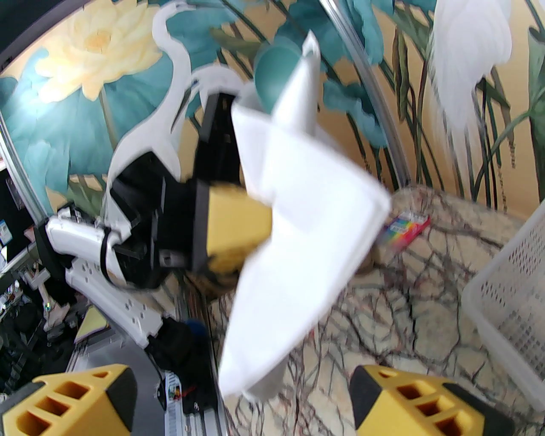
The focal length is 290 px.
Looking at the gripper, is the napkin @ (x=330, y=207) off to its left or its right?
right

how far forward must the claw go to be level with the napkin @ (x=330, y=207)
2.8 centimetres

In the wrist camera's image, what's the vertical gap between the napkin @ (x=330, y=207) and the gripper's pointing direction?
up by 4.5 centimetres

